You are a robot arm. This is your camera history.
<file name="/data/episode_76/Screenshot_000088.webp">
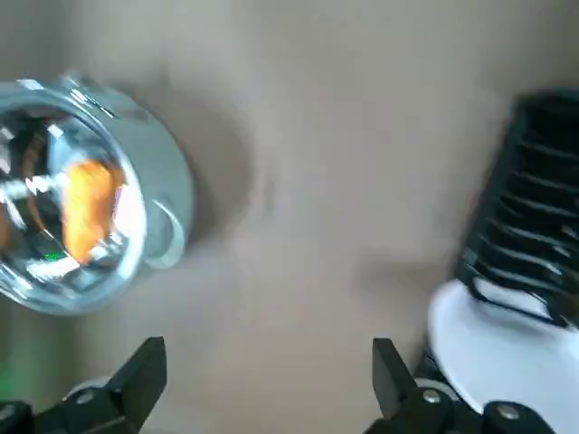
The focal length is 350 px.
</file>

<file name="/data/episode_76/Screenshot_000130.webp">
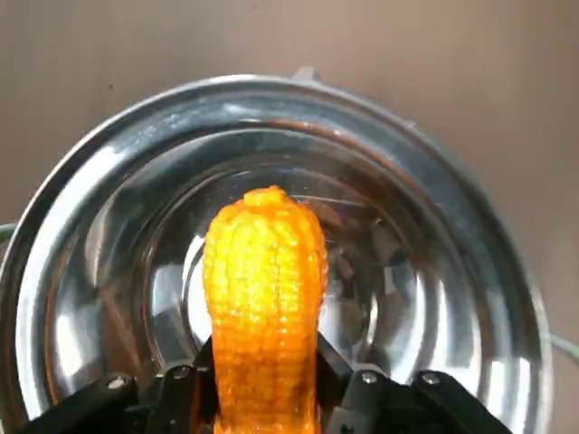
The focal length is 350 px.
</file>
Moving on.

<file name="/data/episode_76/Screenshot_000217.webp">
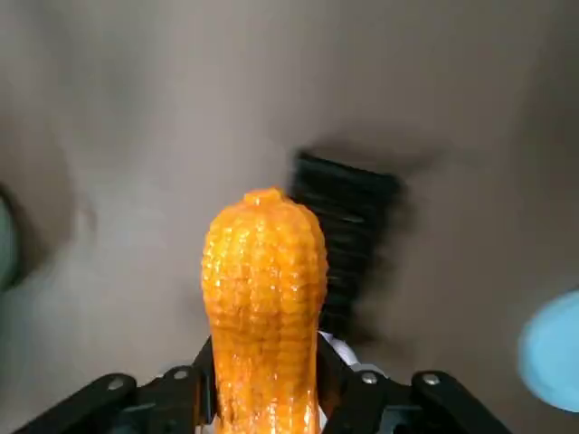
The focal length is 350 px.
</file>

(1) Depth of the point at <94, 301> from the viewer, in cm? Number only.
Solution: 50.0
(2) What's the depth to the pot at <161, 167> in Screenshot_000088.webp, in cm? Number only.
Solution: 40.3
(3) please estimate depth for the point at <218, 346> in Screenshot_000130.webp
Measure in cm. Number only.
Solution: 12.3
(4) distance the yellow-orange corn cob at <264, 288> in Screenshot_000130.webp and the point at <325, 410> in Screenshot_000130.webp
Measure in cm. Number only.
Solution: 4.5
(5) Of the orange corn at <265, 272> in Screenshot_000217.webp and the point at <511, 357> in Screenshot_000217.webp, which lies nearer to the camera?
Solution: orange corn at <265, 272> in Screenshot_000217.webp
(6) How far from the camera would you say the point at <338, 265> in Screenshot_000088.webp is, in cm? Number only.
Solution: 46.0
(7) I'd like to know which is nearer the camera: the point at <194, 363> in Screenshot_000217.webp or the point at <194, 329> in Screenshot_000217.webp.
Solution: point at <194, 363> in Screenshot_000217.webp
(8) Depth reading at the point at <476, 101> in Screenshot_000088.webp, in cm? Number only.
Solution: 39.2
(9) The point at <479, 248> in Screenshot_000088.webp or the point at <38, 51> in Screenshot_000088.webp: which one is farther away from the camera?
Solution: point at <38, 51> in Screenshot_000088.webp
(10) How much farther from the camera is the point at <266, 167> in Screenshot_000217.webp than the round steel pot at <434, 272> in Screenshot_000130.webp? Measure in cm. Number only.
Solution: 24.8
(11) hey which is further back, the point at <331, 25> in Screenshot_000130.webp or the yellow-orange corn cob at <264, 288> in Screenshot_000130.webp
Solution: point at <331, 25> in Screenshot_000130.webp
